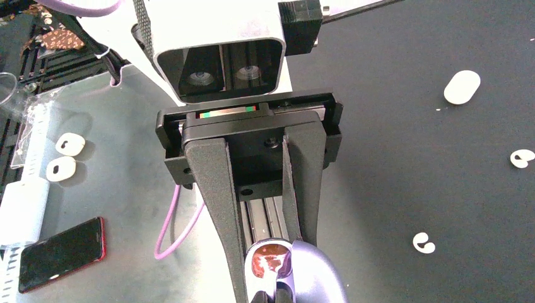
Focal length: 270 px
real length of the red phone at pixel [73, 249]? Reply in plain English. In real life, the red phone at pixel [73, 249] is about 15.7 centimetres long.
